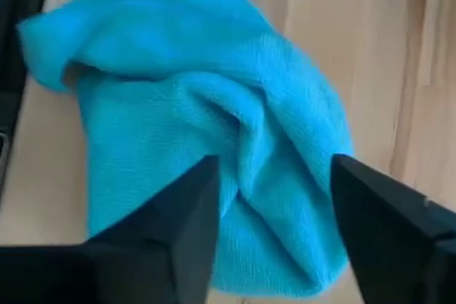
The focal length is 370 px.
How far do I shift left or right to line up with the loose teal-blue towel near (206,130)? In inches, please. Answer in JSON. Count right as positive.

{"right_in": -1.1}

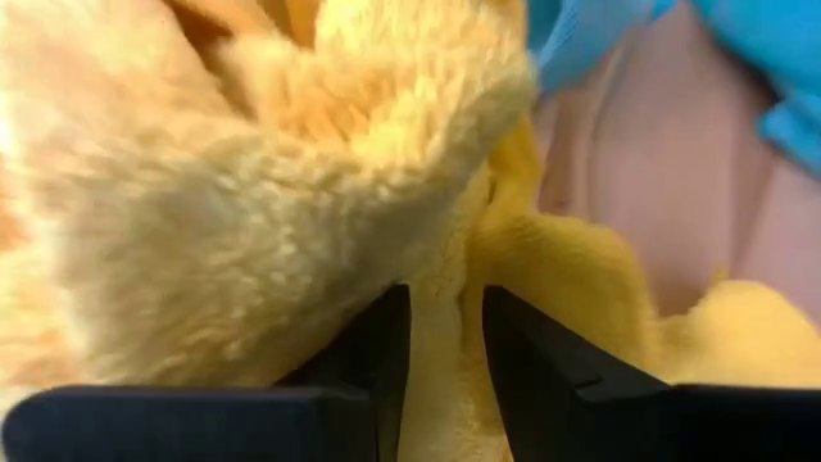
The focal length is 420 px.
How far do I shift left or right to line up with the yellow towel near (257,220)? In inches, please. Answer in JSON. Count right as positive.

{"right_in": -1.5}

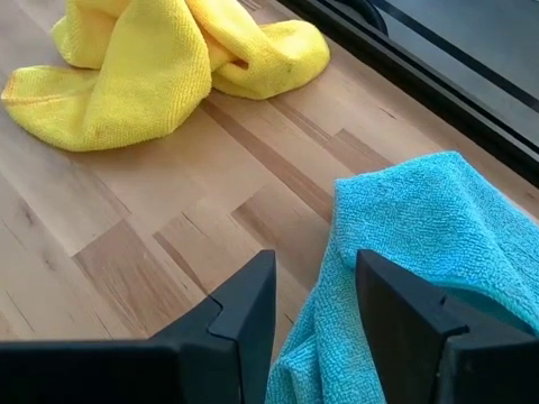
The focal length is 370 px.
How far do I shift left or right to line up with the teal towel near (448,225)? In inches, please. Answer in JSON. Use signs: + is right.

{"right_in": 3.0}

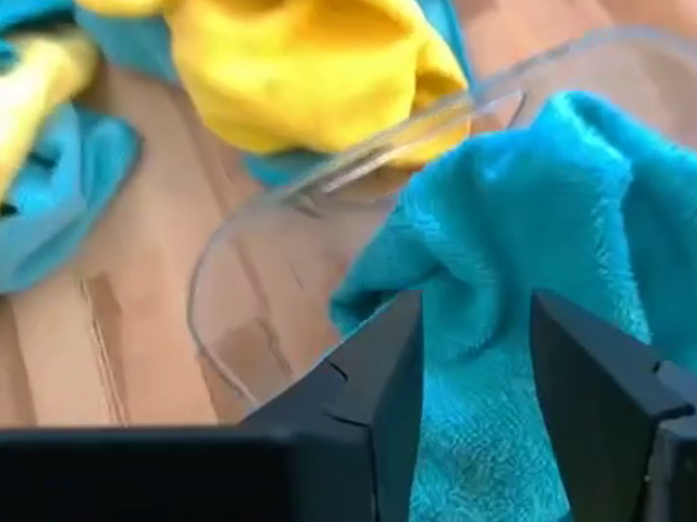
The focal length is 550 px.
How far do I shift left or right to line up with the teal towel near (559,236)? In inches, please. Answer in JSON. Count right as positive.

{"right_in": 1.1}

